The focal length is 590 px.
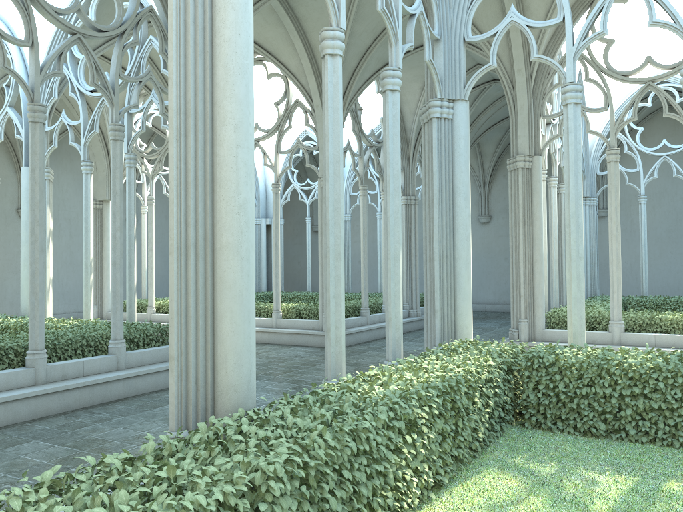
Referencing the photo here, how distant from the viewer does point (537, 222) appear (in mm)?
11813

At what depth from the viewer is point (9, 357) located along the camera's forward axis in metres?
7.99

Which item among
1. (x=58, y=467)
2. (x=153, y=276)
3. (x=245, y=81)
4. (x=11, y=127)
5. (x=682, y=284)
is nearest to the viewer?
(x=58, y=467)

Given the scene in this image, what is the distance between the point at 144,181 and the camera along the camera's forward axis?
20104 millimetres

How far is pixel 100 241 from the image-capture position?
1846 centimetres

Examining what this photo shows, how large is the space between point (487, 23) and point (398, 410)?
32.4ft

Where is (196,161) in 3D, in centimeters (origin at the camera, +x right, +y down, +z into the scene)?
(-95, -62, 386)

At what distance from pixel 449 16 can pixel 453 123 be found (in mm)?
1416

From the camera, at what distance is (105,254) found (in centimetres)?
1842

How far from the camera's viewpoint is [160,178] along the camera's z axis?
68.1ft

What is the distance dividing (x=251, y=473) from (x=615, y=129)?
10701mm

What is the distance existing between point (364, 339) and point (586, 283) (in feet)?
27.1

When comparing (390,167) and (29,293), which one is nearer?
(390,167)

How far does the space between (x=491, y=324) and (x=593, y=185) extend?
5.62 metres

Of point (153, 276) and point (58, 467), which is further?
point (153, 276)

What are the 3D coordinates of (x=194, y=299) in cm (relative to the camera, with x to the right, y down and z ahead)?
(-95, 28, 382)

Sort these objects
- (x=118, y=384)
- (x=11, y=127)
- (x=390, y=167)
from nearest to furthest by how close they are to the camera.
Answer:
(x=390, y=167) → (x=118, y=384) → (x=11, y=127)

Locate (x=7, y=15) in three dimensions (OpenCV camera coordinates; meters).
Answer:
(-7.77, -5.59, 13.74)

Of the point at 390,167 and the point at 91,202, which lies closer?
the point at 390,167

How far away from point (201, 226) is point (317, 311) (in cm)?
1124

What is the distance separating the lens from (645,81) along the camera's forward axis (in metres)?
11.0

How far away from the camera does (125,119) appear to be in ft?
36.7

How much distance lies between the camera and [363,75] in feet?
47.4
